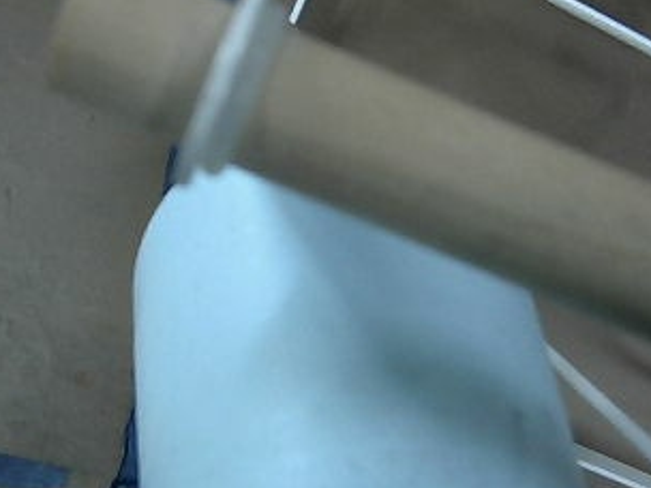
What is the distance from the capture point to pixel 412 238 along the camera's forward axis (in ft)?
0.288

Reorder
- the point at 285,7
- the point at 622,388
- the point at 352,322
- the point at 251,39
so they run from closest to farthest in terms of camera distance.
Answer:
the point at 251,39, the point at 352,322, the point at 285,7, the point at 622,388

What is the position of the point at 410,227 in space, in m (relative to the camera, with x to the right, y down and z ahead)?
(0.007, -0.001, 0.086)

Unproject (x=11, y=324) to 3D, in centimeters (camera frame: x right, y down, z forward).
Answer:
(-8.6, 2.2, 26.9)

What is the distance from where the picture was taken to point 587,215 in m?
0.085

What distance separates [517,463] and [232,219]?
4.9 cm

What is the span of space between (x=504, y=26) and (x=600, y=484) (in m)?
0.127

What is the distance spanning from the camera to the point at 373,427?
11.4 centimetres

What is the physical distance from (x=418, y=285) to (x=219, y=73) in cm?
5.6

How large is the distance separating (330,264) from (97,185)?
0.484 feet

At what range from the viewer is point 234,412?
0.118 metres

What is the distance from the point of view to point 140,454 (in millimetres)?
137

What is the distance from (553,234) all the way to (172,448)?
0.202 ft

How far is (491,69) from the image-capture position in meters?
0.254

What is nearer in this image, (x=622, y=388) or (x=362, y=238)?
(x=362, y=238)

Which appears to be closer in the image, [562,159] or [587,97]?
[562,159]

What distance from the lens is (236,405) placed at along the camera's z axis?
118mm

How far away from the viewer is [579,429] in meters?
0.272

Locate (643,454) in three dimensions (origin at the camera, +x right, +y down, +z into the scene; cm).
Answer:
(8.6, 5.7, 27.2)

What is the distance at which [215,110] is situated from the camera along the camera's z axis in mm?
81

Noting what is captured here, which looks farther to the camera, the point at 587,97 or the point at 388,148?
the point at 587,97

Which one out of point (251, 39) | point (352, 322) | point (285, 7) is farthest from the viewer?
point (285, 7)

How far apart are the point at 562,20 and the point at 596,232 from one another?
0.588ft
